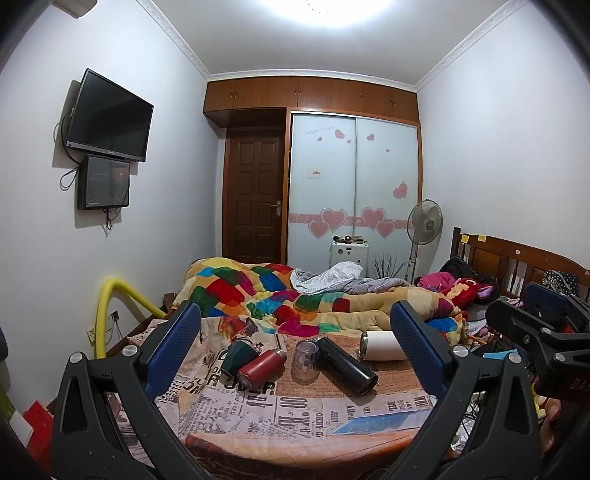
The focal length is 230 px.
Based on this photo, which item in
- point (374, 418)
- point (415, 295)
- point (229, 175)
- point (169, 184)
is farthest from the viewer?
point (229, 175)

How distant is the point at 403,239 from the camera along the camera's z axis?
7.886 ft

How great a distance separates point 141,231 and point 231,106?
1.74 metres

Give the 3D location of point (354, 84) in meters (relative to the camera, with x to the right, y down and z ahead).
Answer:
(0.694, -1.807, 2.165)

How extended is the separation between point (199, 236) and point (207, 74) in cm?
202.9

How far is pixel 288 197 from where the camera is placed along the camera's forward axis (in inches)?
95.40

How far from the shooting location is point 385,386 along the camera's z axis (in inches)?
17.07

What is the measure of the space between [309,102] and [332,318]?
2275mm

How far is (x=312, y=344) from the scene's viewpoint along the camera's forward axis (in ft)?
1.68

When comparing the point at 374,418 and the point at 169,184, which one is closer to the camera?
the point at 374,418

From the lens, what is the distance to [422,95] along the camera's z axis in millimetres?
2025

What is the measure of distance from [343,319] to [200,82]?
2.76m

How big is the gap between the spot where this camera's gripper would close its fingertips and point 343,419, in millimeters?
419

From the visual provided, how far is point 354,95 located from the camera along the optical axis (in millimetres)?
2188

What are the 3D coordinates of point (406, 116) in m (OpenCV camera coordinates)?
(1.318, -1.451, 2.202)

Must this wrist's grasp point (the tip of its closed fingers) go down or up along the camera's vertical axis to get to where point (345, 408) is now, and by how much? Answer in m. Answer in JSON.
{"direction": "down", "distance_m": 0.336}

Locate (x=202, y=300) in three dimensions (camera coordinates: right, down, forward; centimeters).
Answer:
(-41.0, 27.7, 91.6)

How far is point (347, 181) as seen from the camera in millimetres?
2375

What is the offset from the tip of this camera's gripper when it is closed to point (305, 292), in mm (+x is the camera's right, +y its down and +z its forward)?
(51, 258, 1056)

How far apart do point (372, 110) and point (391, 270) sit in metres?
1.86

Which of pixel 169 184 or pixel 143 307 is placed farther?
pixel 169 184

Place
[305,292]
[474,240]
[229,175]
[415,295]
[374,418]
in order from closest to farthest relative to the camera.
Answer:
[374,418]
[415,295]
[305,292]
[474,240]
[229,175]

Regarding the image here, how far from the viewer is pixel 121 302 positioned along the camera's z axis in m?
1.18

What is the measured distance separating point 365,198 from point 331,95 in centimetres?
126.0

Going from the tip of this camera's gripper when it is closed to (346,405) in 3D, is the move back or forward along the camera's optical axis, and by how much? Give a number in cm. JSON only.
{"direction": "forward", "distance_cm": 26.1}

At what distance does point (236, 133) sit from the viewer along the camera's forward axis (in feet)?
9.66

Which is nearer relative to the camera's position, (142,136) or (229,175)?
(142,136)
